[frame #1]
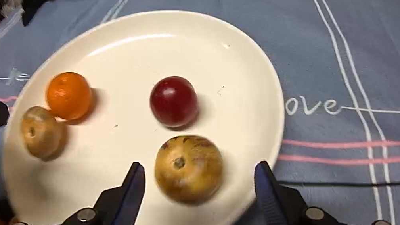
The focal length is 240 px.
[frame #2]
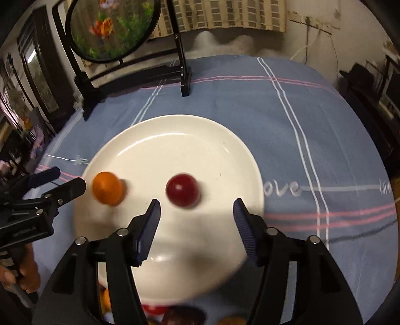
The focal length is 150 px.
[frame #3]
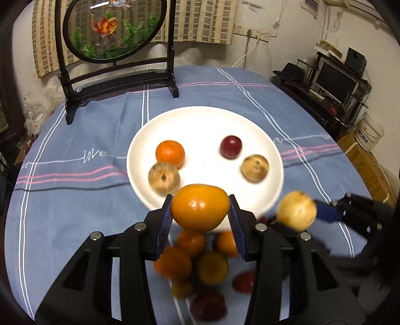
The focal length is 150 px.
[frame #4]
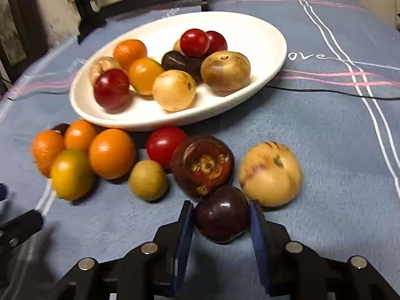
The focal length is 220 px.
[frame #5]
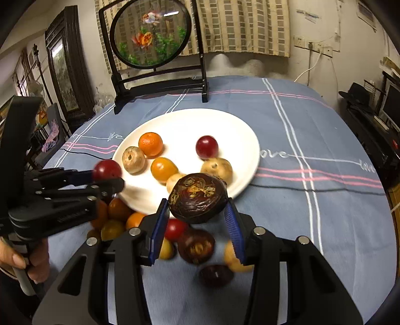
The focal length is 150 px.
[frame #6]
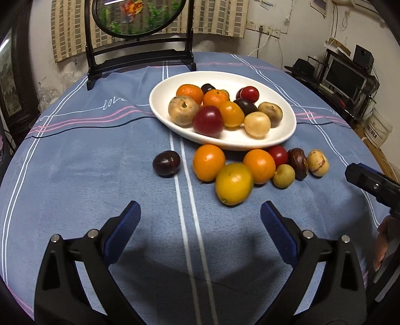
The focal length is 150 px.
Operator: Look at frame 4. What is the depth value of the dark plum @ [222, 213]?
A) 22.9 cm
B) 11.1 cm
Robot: B
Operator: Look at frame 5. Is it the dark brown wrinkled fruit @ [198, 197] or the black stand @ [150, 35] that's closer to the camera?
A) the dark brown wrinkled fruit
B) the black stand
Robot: A
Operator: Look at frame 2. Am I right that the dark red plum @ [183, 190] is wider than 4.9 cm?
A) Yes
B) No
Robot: B
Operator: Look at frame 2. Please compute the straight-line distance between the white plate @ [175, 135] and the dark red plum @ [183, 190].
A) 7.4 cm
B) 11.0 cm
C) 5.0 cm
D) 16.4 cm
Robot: B
